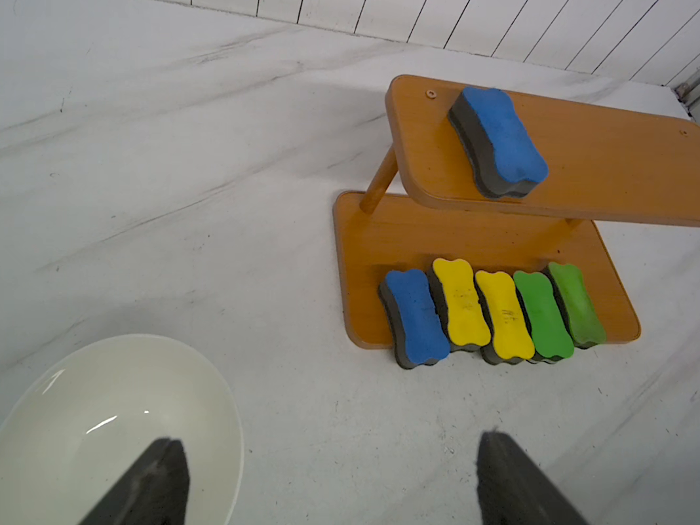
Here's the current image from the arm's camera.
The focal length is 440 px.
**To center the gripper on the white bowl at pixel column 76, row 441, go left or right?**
Going by the photo, left.

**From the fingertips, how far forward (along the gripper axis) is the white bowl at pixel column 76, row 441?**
11.5 centimetres.

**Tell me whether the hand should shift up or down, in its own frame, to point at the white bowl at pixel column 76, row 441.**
The gripper should go down.

